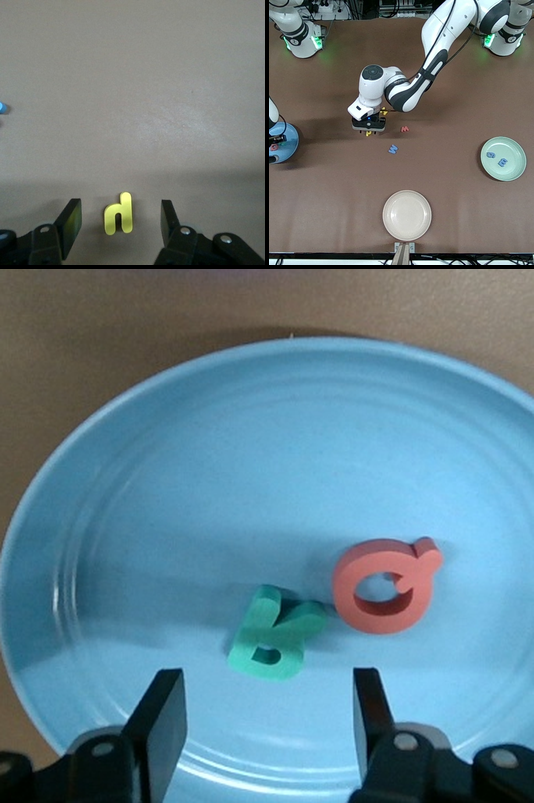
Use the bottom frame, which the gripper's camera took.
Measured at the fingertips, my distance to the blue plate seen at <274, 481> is 0.06 meters.
